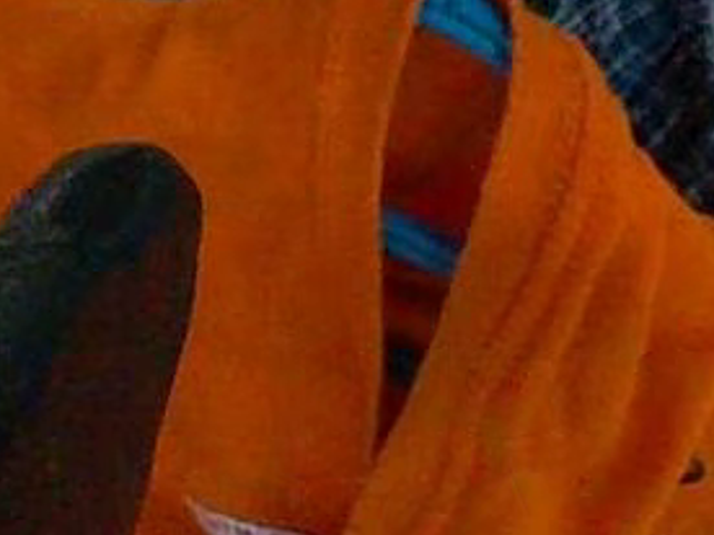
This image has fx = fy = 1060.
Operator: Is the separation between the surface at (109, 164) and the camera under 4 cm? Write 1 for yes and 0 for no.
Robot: 0
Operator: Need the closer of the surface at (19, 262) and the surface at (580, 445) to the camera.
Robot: It's the surface at (19, 262).
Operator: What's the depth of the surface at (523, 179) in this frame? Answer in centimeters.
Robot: Estimated at 16.2 cm.
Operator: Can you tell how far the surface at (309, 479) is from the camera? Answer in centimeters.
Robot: It's roughly 18.8 cm from the lens.
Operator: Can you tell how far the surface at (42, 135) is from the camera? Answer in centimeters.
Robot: Roughly 18.2 cm from the viewpoint.
